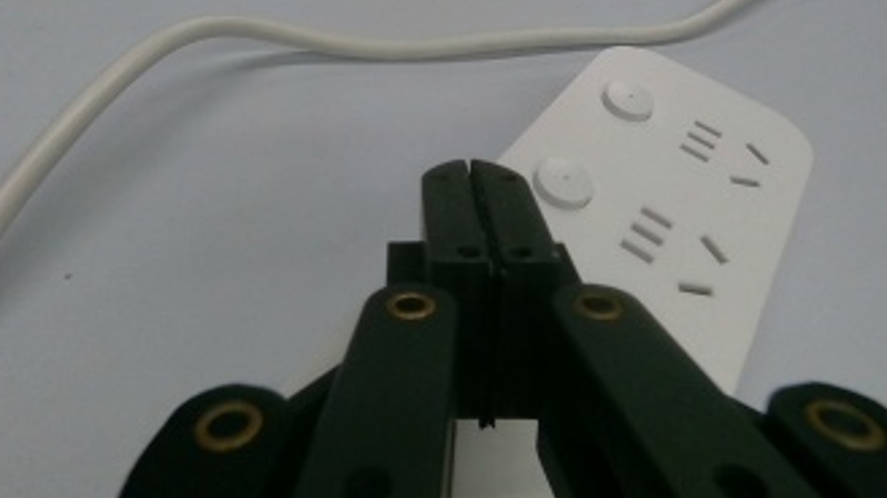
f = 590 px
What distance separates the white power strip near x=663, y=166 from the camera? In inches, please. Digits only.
6.0

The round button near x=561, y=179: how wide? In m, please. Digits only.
0.014

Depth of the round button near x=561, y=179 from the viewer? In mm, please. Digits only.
142

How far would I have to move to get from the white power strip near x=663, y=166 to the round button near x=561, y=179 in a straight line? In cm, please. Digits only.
3.2

